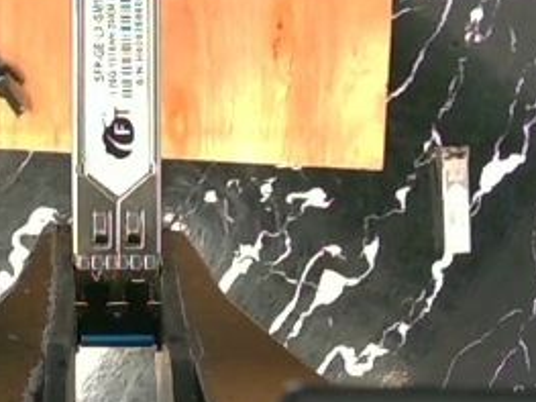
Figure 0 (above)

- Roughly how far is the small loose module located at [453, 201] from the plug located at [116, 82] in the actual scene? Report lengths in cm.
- 34.4cm
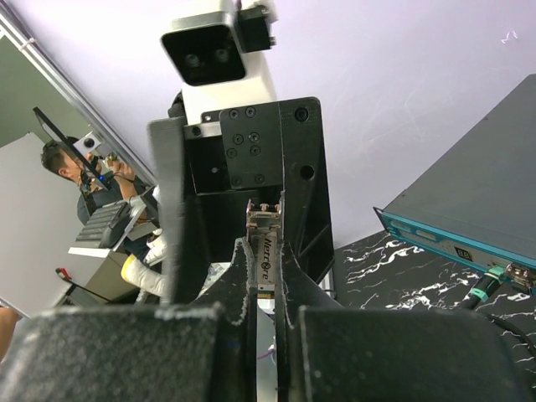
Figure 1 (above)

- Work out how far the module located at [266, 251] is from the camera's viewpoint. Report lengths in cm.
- 13.7cm
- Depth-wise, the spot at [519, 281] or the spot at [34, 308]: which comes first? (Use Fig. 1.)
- the spot at [519, 281]
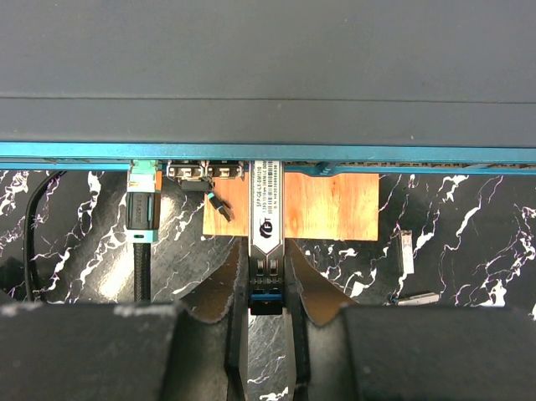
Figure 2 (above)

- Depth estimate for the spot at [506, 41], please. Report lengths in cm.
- 11.4cm
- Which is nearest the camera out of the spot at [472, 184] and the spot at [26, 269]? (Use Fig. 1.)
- the spot at [472, 184]
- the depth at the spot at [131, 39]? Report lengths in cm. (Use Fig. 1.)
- 70.0cm
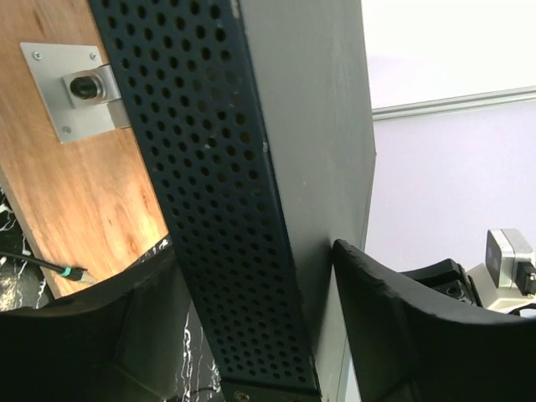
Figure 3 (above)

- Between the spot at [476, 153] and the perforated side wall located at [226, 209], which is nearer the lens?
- the perforated side wall located at [226, 209]
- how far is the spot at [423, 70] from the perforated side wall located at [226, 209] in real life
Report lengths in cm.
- 97.2cm
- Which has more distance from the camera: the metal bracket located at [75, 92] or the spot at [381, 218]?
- the spot at [381, 218]
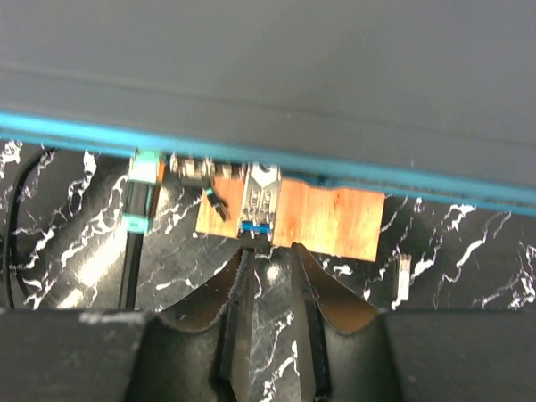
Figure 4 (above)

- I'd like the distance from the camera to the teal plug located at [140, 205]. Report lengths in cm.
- 14.3cm
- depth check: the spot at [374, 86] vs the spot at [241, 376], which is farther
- the spot at [374, 86]
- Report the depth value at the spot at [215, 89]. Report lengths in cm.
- 12.4cm
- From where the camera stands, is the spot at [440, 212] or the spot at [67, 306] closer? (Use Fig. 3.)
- the spot at [67, 306]
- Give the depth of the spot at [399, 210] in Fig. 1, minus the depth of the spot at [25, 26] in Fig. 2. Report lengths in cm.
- 25.4cm
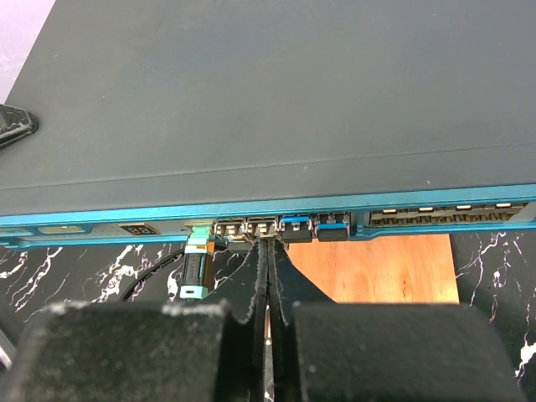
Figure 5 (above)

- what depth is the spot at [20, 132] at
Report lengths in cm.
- 18.2cm
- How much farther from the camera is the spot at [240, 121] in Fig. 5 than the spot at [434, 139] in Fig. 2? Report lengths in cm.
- 4.0cm
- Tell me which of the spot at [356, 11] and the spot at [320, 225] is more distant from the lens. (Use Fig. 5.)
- the spot at [356, 11]
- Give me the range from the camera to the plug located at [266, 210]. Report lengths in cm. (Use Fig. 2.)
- 12.6cm
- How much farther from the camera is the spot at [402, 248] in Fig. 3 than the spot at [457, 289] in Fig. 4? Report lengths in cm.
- 45.2cm
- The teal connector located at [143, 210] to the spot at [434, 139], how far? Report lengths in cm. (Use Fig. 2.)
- 11.3cm
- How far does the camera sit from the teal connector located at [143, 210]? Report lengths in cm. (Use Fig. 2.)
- 13.3cm
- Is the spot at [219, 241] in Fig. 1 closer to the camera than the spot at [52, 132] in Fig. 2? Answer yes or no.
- no
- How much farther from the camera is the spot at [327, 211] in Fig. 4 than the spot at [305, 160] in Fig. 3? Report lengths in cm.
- 31.0cm
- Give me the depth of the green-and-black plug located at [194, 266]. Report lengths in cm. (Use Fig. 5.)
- 15.2cm
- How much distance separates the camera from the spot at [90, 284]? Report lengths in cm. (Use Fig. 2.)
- 41.4cm
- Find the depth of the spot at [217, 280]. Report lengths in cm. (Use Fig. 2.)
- 9.5cm
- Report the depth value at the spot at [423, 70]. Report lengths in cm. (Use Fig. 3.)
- 88.4cm
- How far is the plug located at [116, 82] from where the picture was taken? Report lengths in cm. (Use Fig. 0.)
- 12.1cm
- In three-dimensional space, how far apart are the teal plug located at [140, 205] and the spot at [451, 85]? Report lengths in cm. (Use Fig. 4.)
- 12.7cm
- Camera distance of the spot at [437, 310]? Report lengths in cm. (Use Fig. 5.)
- 3.4cm
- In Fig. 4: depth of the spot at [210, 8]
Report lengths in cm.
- 12.7cm
